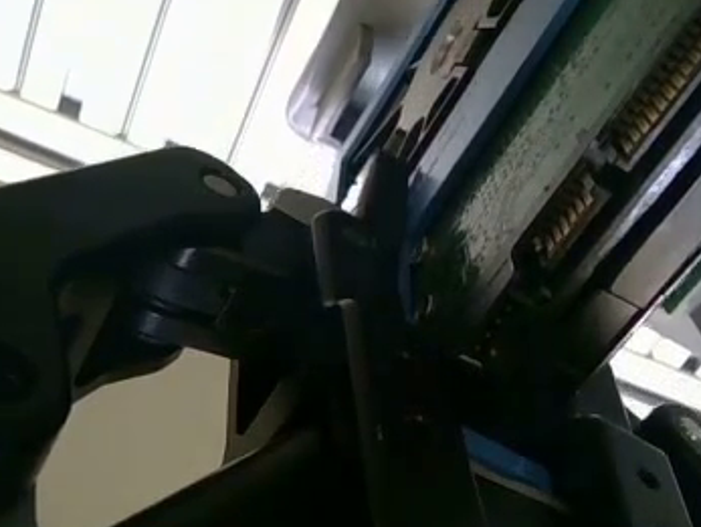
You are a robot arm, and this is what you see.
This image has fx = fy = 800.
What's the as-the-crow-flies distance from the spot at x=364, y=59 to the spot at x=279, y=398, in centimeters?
20 cm

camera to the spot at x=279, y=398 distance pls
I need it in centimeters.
10 cm

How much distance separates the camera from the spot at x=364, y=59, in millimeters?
276 mm

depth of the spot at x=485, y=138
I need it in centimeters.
12 cm

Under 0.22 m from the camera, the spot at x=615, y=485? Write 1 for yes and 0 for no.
1

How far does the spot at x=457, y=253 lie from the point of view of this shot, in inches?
5 in

